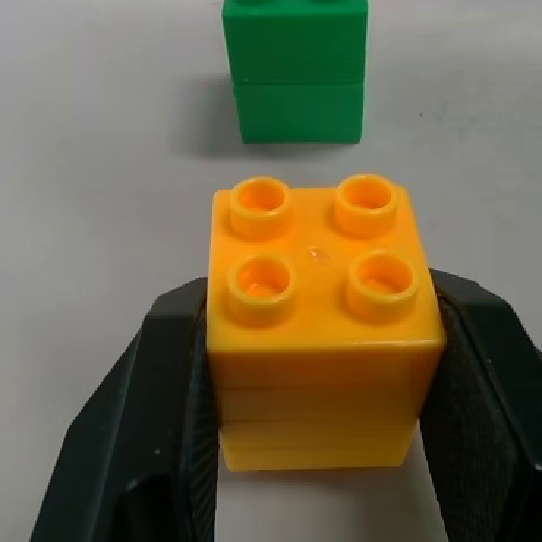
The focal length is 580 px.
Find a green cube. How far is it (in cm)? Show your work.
Pixel: (299, 32)
Endpoints: (224, 3), (366, 3)
Span in the image = 366 - 224 = 142 px
Physical span ≈ 3.0 cm
Distance = focal length * physical span / span in the image = 580 * 3.0 / 142 = 12.3 cm
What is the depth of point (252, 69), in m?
0.131
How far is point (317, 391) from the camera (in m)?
0.081
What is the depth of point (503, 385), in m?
0.064
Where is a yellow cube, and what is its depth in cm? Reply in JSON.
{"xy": [320, 320], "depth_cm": 7.6}
